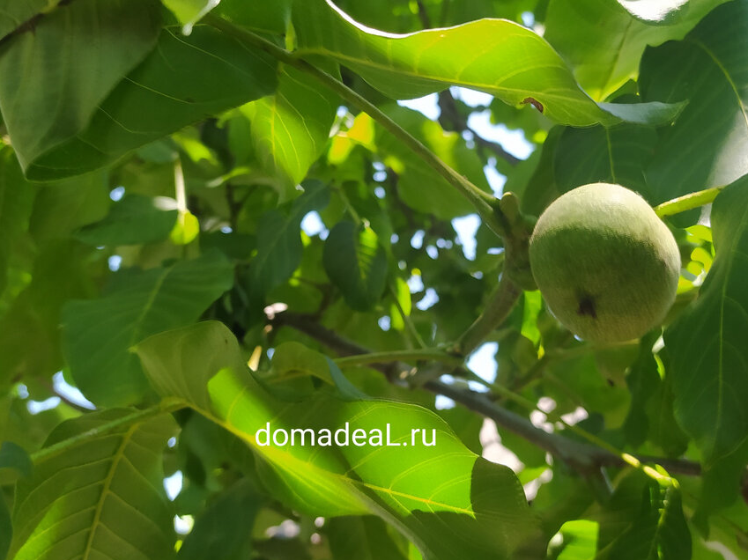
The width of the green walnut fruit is 1.7 inches.
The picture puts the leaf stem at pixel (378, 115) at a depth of 10.9 inches.
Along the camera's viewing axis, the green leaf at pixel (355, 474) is 11.0 inches out.
